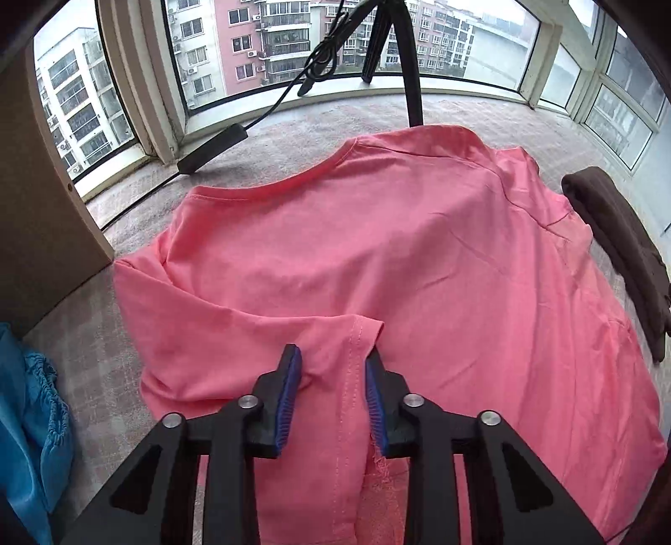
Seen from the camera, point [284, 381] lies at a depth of 3 in.
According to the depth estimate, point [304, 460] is 4 in from the camera.
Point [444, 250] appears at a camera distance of 6 in.
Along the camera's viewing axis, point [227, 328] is 5 in out.
